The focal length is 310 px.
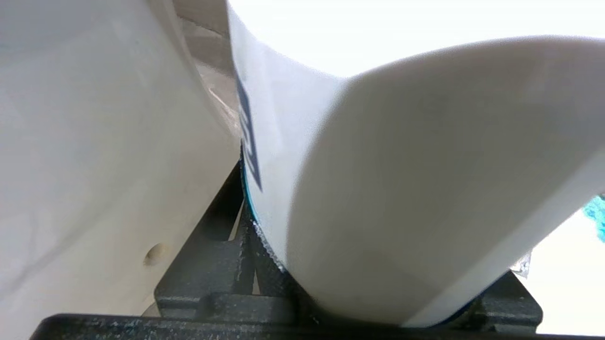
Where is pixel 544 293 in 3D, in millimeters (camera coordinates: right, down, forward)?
(204, 103, 252)

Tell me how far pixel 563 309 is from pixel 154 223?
33.5 cm

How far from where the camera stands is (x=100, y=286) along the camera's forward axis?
0.203 meters

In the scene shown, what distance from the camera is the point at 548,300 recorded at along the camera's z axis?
0.249m

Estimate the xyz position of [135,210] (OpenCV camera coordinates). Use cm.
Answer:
(-12.0, 2.9, 21.6)

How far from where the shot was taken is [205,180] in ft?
0.874

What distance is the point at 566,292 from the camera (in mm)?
251

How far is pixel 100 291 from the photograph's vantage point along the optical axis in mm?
204

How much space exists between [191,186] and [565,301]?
32.5cm

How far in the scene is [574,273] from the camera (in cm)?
25.7

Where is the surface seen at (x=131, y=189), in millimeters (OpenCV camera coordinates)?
(-119, 13, 209)

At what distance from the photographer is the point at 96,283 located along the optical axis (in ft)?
0.659

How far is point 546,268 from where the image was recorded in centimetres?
26.1

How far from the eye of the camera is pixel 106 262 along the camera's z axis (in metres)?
0.204
